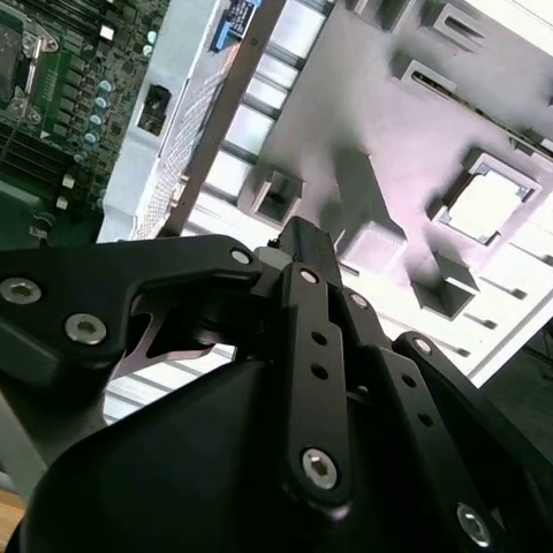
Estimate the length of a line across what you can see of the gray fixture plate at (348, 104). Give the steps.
True size ≈ 21.6 cm
Edge pixels: (306, 64), (535, 209)
Apparent size = √((535 − 306)² + (209 − 64)²) = 271 px
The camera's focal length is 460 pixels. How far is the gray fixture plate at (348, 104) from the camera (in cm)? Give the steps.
Depth = focal length × true size / apparent size = 460 × 21.6 / 271 = 36.7 cm
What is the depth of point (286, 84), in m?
0.336
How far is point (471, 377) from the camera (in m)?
0.466
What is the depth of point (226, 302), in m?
0.111
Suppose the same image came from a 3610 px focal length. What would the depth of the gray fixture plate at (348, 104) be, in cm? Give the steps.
Depth = focal length × true size / apparent size = 3610 × 21.6 / 271 = 287.7 cm
